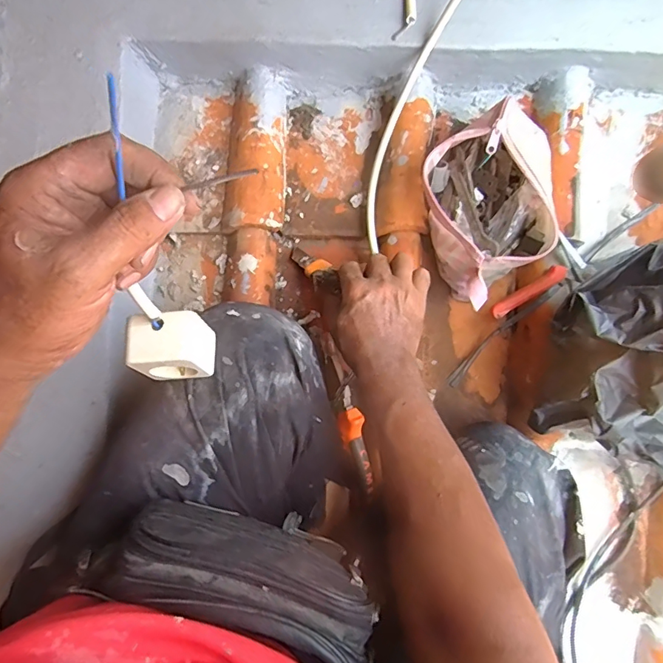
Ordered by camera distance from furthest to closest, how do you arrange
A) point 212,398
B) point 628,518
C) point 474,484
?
point 628,518 → point 212,398 → point 474,484

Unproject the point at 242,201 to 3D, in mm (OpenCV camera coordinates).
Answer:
(-105, -153, 543)

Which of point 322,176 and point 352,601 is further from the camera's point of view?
point 322,176

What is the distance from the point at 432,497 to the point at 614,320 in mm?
230

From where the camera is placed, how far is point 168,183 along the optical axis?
0.247m

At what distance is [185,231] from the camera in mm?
577

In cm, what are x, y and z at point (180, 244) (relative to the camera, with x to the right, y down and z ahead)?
(-19.3, -11.1, 58.9)

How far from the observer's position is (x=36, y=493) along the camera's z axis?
496 mm

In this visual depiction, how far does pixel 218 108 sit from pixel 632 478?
699 mm

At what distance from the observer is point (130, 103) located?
533mm

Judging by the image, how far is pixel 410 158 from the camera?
1.780 ft

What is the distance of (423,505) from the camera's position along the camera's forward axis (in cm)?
35.0

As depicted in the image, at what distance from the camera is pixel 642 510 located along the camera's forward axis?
57.1 centimetres

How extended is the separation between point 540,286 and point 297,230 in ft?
0.982

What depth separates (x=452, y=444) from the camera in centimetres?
39.1

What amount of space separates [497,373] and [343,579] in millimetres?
342

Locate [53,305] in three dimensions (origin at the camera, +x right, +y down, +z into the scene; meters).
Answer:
(-0.131, -0.012, 0.218)

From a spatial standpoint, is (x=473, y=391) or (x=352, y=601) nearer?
(x=352, y=601)

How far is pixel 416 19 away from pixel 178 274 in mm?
403

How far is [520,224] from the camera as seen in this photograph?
51.5 centimetres

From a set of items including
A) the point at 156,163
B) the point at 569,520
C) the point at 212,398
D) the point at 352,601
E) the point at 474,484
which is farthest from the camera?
the point at 569,520

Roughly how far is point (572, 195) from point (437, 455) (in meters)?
0.361

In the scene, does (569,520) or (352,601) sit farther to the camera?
(569,520)
